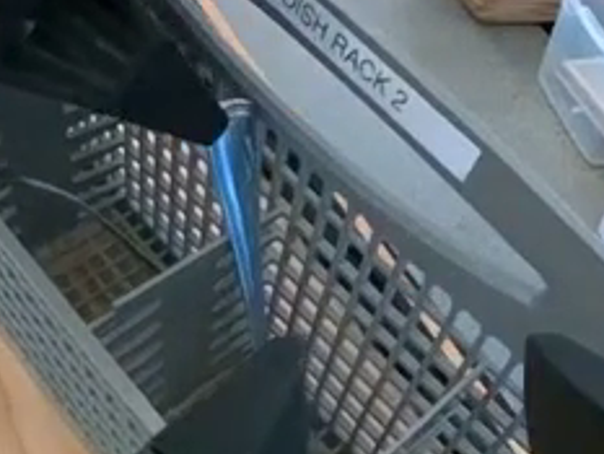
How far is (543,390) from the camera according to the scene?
3.75 inches

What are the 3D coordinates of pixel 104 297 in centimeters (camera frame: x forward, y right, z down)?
(38.5, -8.9, 3.2)

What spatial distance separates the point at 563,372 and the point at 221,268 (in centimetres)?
23.4

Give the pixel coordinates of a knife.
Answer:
(234, 219)

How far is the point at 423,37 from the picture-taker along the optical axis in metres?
1.822

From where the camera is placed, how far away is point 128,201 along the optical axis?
0.398m

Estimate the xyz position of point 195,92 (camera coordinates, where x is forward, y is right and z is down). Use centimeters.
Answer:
(25.5, -3.2, -4.0)

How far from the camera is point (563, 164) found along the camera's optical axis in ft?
5.436

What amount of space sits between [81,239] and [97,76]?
17.3cm

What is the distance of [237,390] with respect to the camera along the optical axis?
8.6 cm

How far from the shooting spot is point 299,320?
320mm

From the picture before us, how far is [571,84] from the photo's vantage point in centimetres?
169.5

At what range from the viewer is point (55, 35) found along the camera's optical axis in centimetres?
23.3
